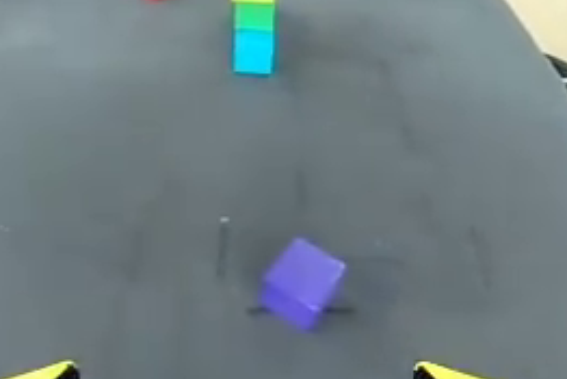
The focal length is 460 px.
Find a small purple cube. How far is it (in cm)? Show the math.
Position in the image: (299, 284)
Endpoints: (273, 266), (330, 301)
Apparent size = sqrt((330 - 273)^2 + (301 - 266)^2) = 67 px
Real size: about 3.1 cm
Distance = focal length * real size / apparent size = 460 * 3.1 / 67 = 21.3 cm
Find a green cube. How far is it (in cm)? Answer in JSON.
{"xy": [252, 14], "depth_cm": 32.3}
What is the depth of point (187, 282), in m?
0.24
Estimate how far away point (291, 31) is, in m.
0.40
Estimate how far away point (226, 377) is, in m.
0.21
